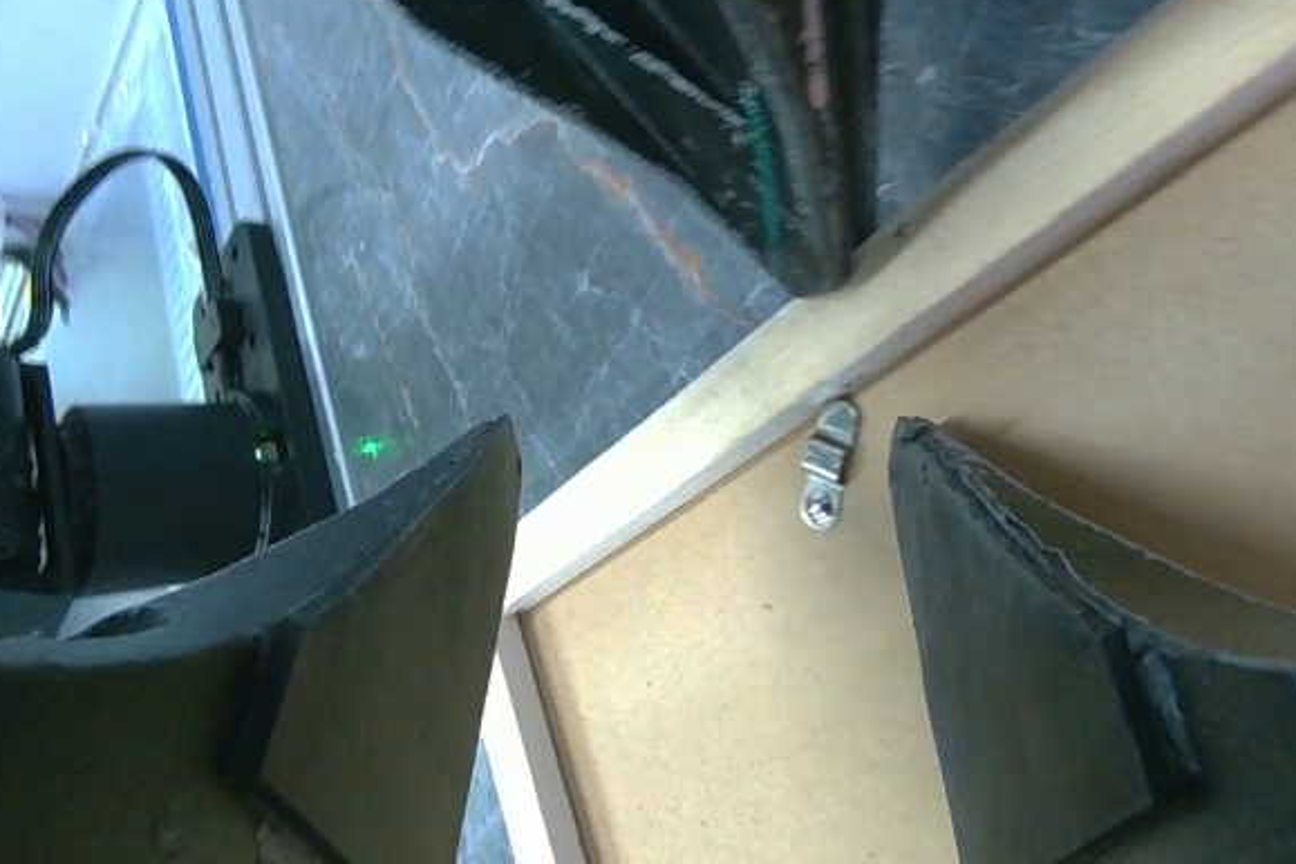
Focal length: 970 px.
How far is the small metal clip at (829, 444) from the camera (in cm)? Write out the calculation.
Real size ≈ 2.4 cm
Edges: (812, 529), (839, 399)
Size in pixels = √((839 - 812)² + (529 - 399)²) = 133 px
Depth = focal length · real size / size in pixels = 970 · 2.4 / 133 = 17.5 cm
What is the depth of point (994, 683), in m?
0.10
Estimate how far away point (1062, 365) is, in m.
0.14
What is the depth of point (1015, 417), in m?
0.14
